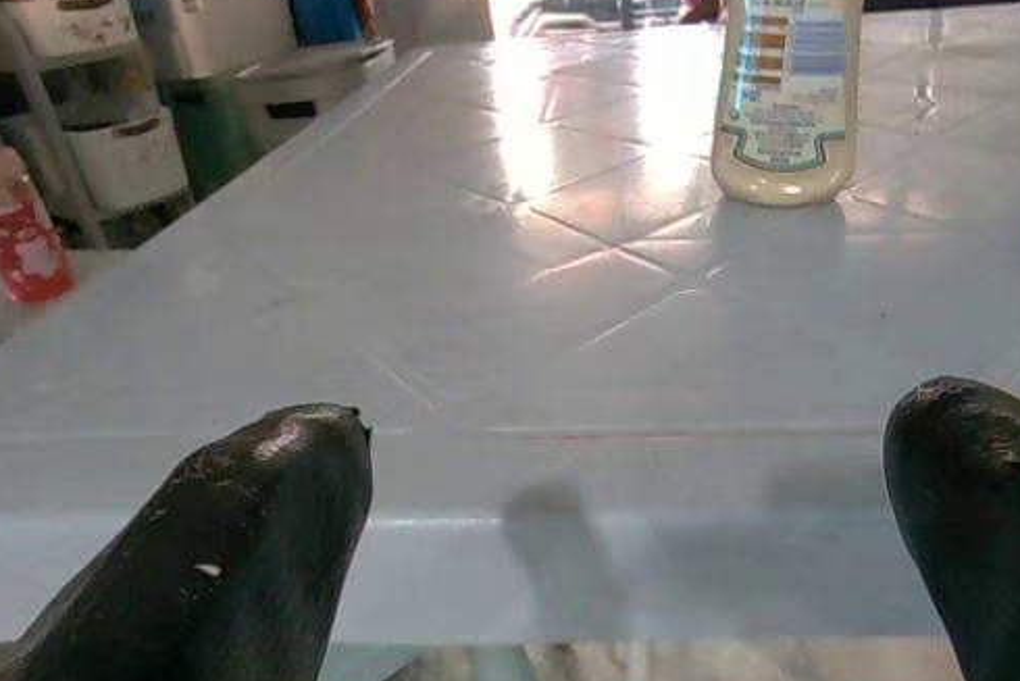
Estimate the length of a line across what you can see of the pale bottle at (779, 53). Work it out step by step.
Physical span ≈ 5.2 cm
Edges: (723, 52), (858, 55)
Span in pixels = √((858 − 723)² + (55 − 52)²) = 135 px
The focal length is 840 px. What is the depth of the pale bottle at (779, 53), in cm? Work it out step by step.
Depth = focal length × physical span ÷ span in pixels = 840 × 5.2 ÷ 135 = 32.4 cm
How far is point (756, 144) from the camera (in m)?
0.34
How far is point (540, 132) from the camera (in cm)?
51.8
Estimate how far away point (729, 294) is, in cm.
28.9
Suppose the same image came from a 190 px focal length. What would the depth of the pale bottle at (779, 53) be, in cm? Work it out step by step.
Depth = focal length × physical span ÷ span in pixels = 190 × 5.2 ÷ 135 = 7.3 cm
